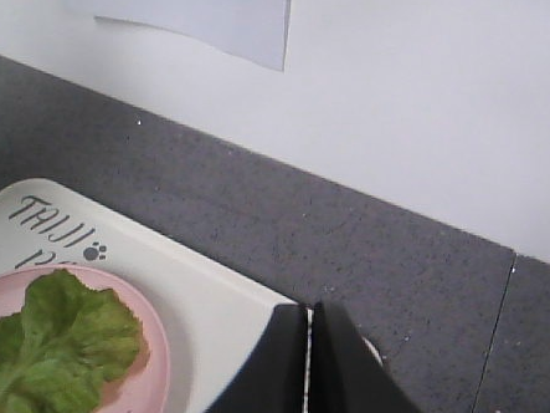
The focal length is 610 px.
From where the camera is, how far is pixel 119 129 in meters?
0.644

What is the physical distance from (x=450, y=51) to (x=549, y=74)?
0.230ft

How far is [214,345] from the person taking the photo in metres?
0.485

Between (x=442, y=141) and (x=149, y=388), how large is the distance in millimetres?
298

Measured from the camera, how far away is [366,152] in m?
0.555

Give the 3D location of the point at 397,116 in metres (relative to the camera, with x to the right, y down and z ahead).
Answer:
(0.103, -0.075, 0.508)

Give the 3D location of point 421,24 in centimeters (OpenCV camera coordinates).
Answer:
(10.6, -13.1, 43.8)

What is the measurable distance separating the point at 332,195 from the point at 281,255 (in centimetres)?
8.7

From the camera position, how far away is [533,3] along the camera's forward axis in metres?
0.389

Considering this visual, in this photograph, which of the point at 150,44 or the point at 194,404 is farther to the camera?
the point at 150,44

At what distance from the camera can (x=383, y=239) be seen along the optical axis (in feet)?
1.837

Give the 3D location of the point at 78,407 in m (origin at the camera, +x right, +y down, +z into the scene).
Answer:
(-0.133, 0.137, 0.439)

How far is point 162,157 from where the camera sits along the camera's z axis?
0.620m

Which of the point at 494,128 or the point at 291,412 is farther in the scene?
the point at 494,128

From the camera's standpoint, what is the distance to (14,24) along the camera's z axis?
0.665m

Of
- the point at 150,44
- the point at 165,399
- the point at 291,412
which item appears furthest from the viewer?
the point at 150,44

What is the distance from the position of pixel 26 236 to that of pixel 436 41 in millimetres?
378

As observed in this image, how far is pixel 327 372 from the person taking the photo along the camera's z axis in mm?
91

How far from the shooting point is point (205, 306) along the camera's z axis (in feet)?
1.663

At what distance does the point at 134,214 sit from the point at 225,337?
154 millimetres

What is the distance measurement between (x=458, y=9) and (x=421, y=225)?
0.218m

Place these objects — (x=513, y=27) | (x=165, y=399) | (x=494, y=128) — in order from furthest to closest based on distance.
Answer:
(x=494, y=128)
(x=165, y=399)
(x=513, y=27)

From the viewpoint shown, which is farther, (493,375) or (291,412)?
(493,375)
